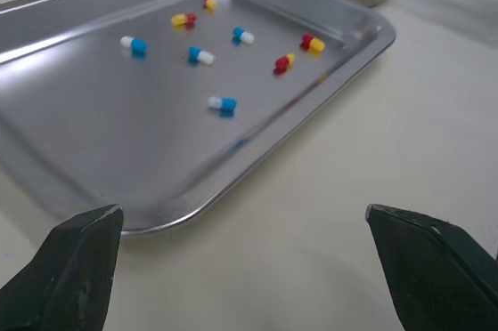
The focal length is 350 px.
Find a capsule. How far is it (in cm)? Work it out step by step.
Location: (200, 55)
Edges: (189, 52), (213, 60)
Span in pixels = √((213 - 189)² + (60 - 52)²) = 25 px
Actual span ≈ 1.9 cm
Distance = focal length · actual span / span in pixels = 350 · 1.9 / 25 = 26.6 cm
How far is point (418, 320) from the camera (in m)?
0.08
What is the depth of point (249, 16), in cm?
32.1
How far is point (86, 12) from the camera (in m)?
0.27
